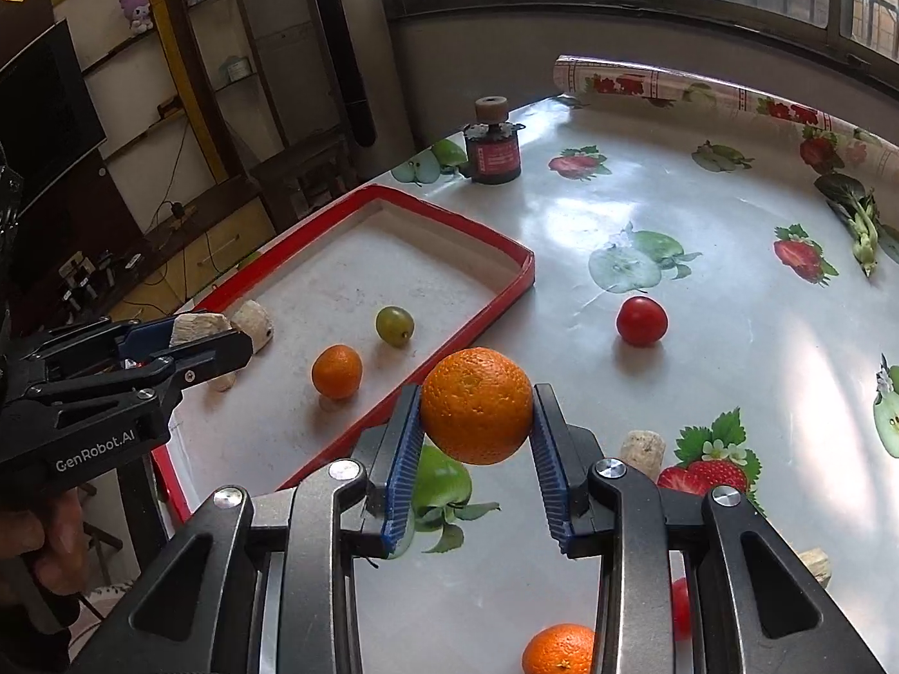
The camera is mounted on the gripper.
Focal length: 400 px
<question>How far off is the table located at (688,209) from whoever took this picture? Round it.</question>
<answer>about 35 centimetres</answer>
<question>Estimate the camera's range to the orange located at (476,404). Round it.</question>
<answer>about 11 centimetres</answer>
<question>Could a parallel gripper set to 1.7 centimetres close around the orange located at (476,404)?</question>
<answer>no</answer>
